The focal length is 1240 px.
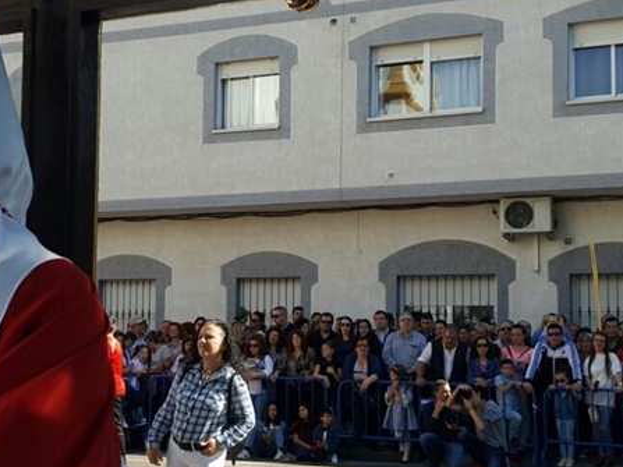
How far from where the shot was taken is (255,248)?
21435mm

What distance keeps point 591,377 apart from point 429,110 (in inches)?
267

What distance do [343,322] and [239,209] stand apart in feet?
16.4

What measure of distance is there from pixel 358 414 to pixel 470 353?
5.44 ft

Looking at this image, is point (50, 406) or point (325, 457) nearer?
point (50, 406)

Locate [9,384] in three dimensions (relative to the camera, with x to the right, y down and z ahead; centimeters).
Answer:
(-66, 33, 269)

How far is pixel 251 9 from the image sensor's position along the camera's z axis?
69.6 feet

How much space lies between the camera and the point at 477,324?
1752cm

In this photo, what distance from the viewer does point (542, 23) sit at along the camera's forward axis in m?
19.5

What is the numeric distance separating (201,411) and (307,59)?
44.8 ft

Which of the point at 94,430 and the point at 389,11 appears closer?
the point at 94,430

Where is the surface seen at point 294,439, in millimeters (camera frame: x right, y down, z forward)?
(-220, 2655, 16049)

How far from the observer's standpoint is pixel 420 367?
1570 cm

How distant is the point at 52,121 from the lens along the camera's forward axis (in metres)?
4.19

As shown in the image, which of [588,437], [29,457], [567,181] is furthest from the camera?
[567,181]

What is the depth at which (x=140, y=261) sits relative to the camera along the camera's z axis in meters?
22.3

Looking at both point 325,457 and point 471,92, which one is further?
point 471,92

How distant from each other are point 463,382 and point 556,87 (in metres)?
5.99

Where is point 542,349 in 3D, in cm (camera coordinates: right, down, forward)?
(279, 140, 1519)

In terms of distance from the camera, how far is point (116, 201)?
22.1 metres

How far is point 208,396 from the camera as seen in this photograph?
7.97m

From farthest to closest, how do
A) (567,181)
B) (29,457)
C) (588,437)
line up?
1. (567,181)
2. (588,437)
3. (29,457)

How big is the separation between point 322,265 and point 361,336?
182 inches
